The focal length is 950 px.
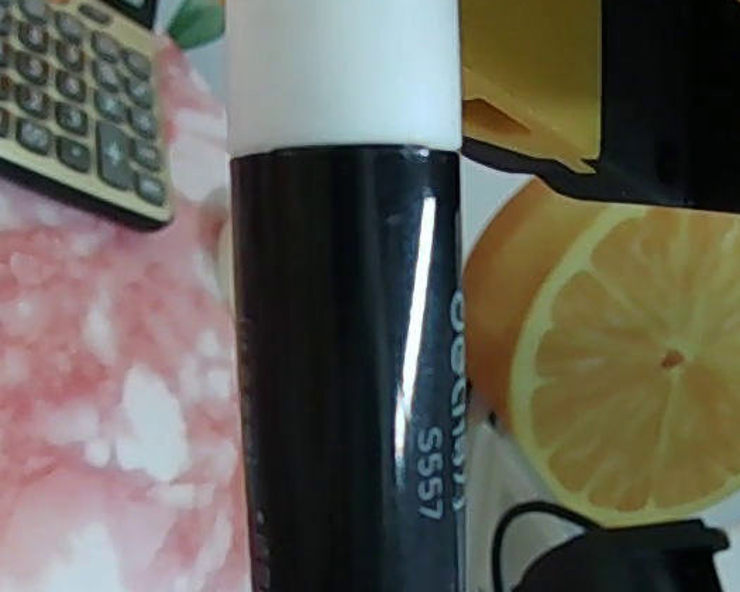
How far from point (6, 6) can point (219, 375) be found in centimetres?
19.0

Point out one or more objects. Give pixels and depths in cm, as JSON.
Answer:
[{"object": "black pen", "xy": [344, 526], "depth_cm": 5.6}]

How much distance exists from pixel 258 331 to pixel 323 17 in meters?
0.019

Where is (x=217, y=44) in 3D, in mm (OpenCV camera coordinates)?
(-95, -163, 589)

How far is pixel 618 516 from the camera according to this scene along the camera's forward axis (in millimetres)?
688

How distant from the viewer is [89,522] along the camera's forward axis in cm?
30.1

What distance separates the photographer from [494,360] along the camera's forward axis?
0.652 metres

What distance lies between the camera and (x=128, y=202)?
0.394m

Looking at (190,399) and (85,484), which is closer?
(85,484)

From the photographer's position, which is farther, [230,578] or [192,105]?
[192,105]

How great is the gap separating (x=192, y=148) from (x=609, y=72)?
16.08 inches

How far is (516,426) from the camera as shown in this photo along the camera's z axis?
670mm

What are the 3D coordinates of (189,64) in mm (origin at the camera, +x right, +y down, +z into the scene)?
(-107, -142, 555)

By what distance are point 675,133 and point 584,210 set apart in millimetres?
486

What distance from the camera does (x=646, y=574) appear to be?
1.029 ft

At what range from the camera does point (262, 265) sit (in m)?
0.056

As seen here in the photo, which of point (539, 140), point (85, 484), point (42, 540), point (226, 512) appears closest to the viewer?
point (539, 140)

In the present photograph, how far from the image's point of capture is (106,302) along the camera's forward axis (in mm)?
371
